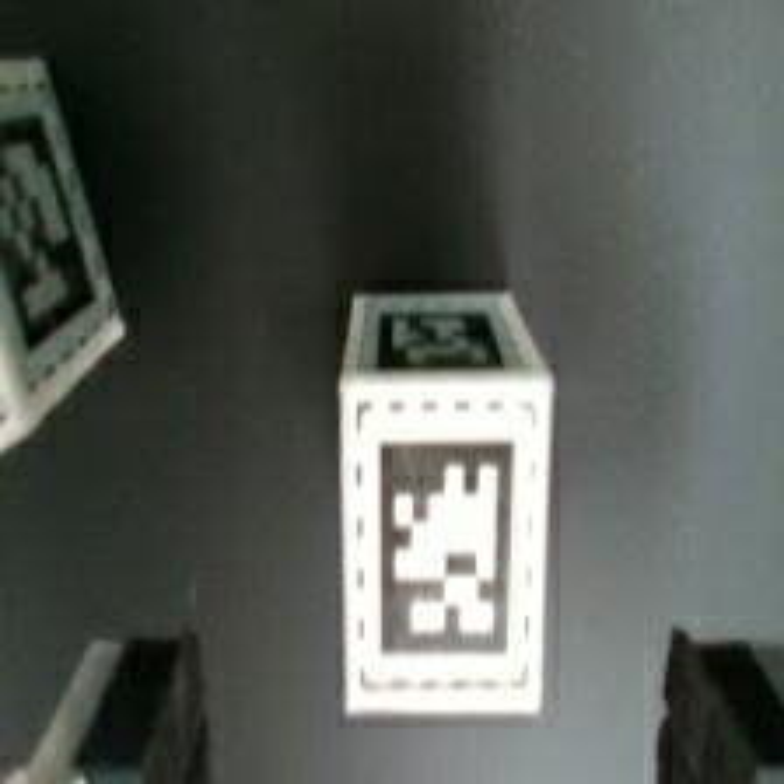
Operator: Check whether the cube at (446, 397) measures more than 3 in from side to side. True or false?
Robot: false
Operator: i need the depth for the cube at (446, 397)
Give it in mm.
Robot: Close to 80 mm.
